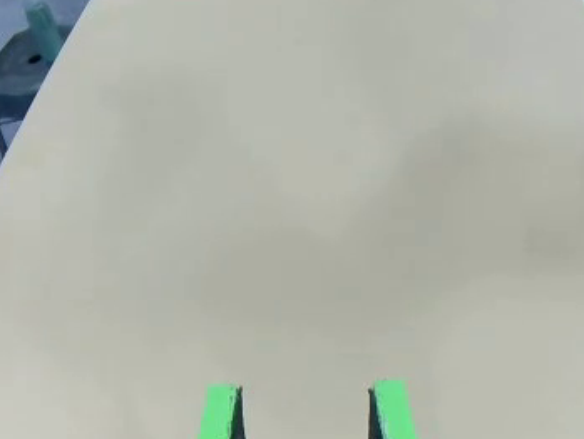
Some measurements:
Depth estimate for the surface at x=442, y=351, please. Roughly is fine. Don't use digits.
sixteen inches
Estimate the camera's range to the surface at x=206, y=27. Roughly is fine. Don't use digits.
twenty-five inches
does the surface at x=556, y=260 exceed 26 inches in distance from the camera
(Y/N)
N
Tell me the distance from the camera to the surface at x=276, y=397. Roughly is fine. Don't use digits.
fifteen inches
